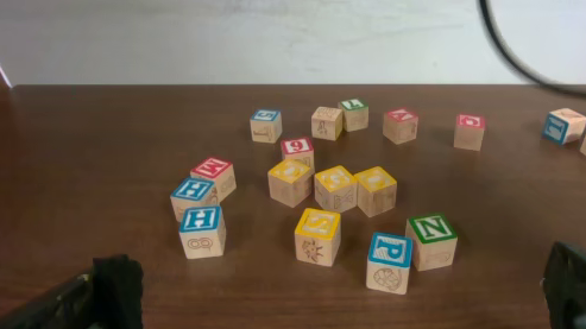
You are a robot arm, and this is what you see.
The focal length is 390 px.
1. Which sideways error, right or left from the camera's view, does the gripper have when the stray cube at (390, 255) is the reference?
left
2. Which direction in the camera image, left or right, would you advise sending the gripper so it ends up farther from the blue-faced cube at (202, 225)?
right
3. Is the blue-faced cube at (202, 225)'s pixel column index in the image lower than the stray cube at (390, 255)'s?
yes
